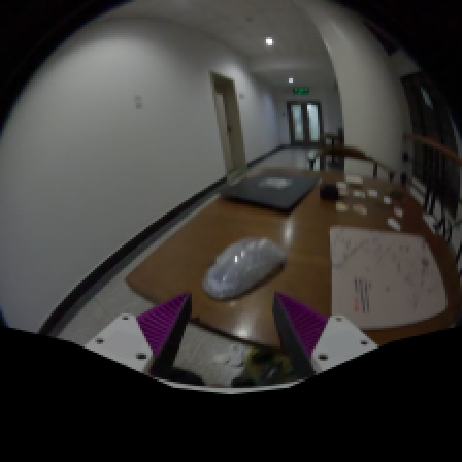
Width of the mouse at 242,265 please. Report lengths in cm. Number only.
6.5

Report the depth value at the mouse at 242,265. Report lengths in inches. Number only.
9.0

